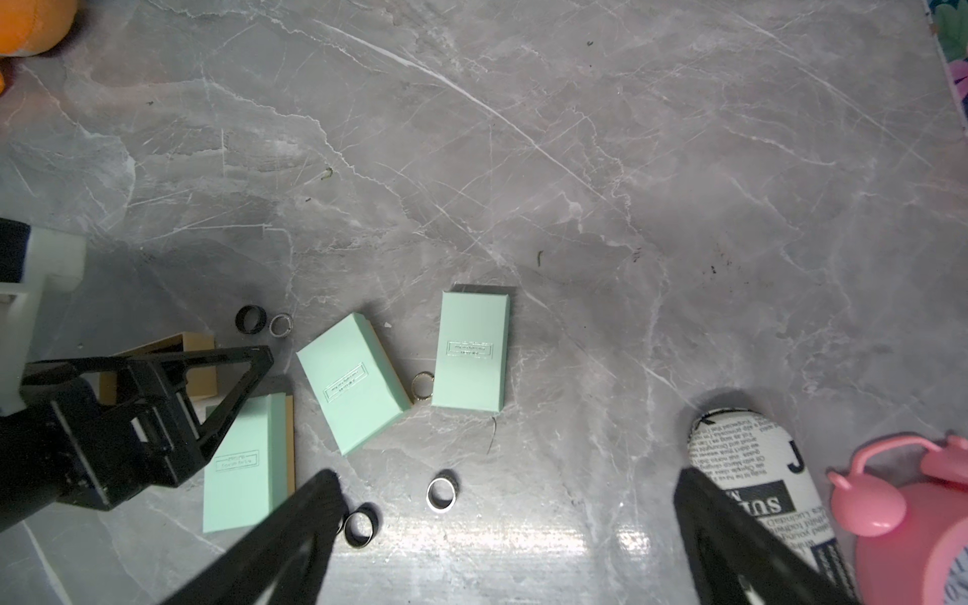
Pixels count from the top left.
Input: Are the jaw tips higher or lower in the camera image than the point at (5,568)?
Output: higher
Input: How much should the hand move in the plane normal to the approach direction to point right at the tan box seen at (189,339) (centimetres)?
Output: left by 25.3; down by 6.5
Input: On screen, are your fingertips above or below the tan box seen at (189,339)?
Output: below
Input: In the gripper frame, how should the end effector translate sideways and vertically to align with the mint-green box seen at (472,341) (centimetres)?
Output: left by 2.1; down by 5.2
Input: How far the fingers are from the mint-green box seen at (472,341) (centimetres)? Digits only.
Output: 15.7
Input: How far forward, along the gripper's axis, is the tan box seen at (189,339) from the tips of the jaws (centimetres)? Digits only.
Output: 16.8
